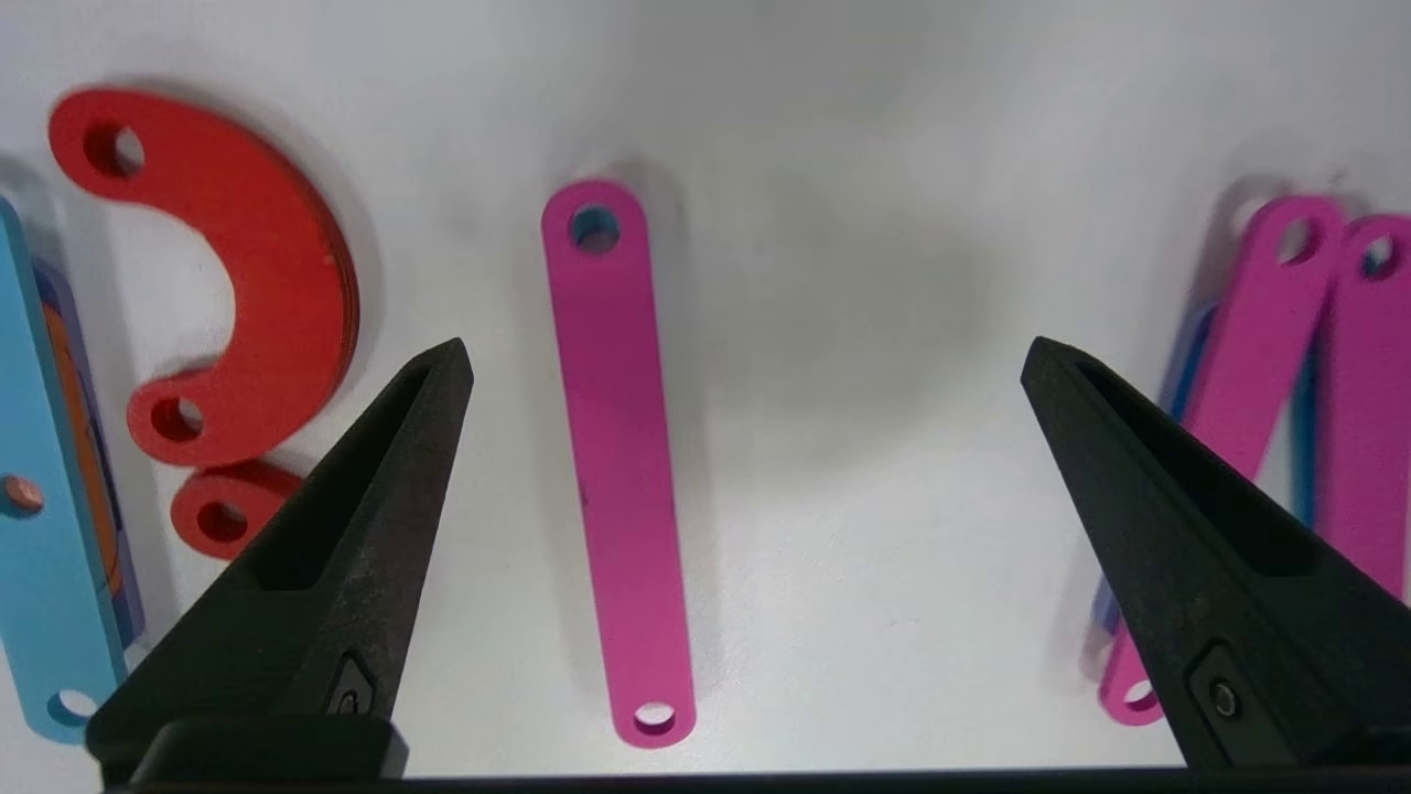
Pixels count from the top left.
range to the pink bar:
5.8 inches.
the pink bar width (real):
0.8 inches.
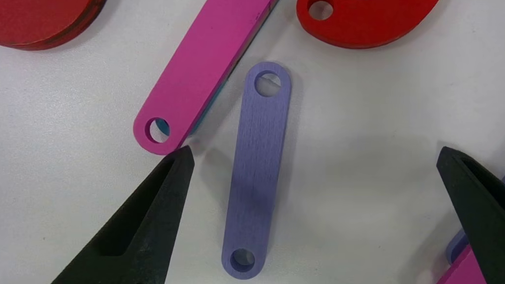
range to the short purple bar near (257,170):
4.9 inches.
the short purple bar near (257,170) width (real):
0.7 inches.
